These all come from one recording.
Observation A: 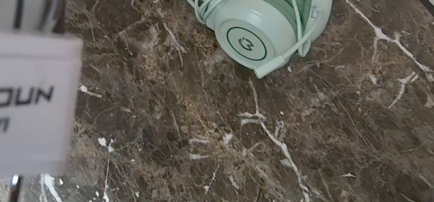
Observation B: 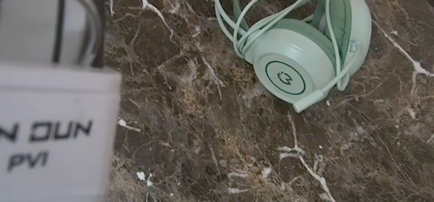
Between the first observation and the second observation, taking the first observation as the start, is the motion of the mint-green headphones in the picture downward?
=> yes
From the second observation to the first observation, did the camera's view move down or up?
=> down
